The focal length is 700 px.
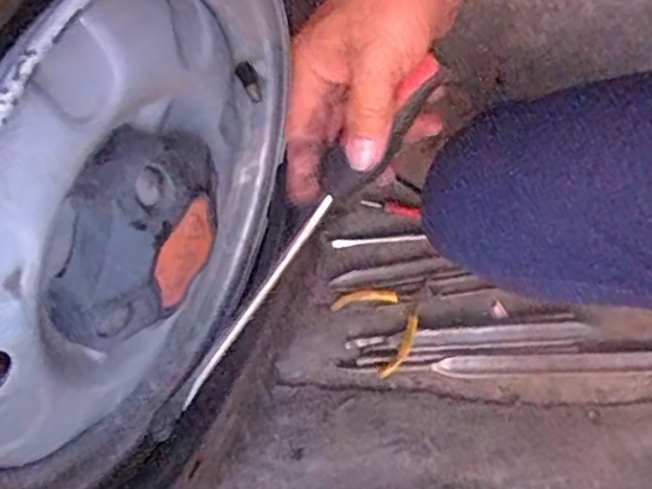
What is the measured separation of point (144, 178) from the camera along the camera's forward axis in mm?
341

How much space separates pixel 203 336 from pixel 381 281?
7.99 inches

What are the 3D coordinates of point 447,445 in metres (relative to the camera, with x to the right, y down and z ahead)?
(0.102, 0.169, 0.584)

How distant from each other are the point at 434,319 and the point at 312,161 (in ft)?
0.983

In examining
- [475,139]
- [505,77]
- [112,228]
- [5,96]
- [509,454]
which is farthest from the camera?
[505,77]

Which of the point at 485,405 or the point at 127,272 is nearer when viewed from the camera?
the point at 127,272

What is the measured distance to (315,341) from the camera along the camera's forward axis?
2.121 ft

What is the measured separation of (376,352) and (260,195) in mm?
200

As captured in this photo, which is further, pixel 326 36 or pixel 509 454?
pixel 509 454

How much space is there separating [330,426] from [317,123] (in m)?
0.321

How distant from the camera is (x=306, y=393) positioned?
2.054 feet

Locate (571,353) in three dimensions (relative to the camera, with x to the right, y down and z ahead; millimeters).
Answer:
(222, 98, 624)

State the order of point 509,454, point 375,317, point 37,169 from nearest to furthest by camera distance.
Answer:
point 37,169 < point 509,454 < point 375,317

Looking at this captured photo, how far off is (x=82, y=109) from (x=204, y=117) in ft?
0.408

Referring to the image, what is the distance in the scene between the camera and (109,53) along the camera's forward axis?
30.6cm

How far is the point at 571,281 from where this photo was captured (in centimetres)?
47.2

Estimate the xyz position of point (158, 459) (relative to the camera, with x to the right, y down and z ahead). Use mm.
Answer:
(-104, 133, 435)

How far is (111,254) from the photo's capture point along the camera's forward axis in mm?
337

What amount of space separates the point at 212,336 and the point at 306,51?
9.87 inches

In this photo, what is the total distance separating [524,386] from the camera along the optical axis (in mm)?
617

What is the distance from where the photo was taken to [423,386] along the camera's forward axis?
2.048 feet

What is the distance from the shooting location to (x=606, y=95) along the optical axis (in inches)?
18.62

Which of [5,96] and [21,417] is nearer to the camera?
[5,96]
